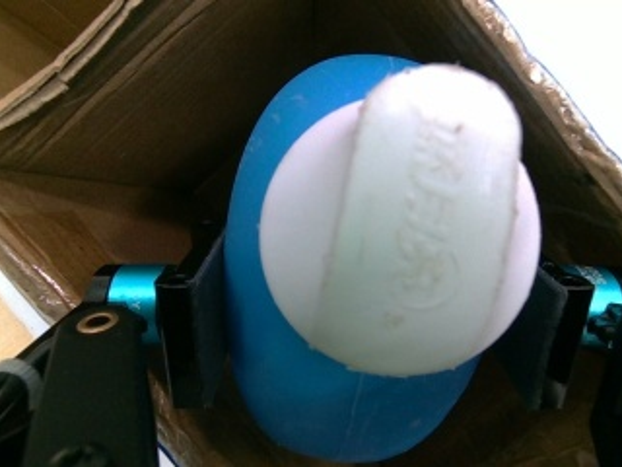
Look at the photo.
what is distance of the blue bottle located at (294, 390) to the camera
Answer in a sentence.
The camera sees the blue bottle located at (294, 390) at a depth of 8.1 cm.
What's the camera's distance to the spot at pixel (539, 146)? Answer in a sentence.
The z-distance from the camera to the spot at pixel (539, 146) is 8.4 cm.
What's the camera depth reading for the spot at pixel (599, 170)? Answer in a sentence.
The camera depth at the spot at pixel (599, 170) is 7.7 cm.
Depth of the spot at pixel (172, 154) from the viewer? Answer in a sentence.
Judging by eye, the spot at pixel (172, 154) is 16.3 cm from the camera.
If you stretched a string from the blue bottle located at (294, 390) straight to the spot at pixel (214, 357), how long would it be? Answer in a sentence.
The estimated distance from the spot at pixel (214, 357) to the blue bottle located at (294, 390) is 1.7 cm.
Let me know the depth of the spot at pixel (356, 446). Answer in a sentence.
The spot at pixel (356, 446) appears at a camera distance of 8.4 cm.
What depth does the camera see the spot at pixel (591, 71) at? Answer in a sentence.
Seen from the camera, the spot at pixel (591, 71) lies at a depth of 23.0 cm.
